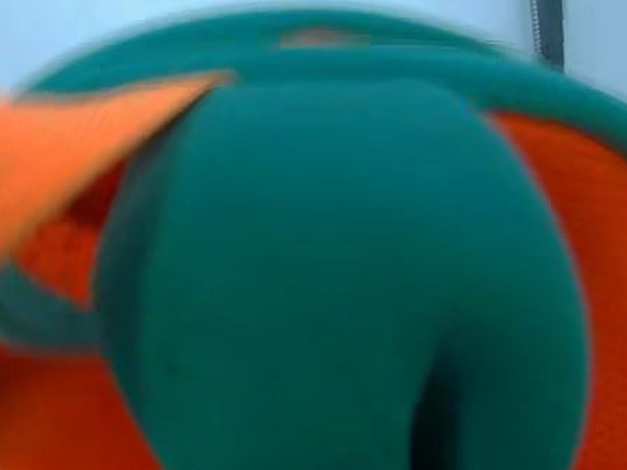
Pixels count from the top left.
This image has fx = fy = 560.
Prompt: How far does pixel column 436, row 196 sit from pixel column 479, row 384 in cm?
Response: 2.2 centimeters

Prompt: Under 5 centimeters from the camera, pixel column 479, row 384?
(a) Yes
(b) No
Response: (b)

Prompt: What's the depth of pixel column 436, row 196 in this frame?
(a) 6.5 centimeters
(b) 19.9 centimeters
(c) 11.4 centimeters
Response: (a)

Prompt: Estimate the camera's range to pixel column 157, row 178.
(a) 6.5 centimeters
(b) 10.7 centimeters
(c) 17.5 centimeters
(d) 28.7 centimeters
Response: (a)

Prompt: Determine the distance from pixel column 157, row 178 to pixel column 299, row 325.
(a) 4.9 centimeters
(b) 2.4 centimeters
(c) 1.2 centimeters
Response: (b)

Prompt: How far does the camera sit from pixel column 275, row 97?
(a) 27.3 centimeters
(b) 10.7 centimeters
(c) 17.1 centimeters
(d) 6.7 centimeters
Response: (d)

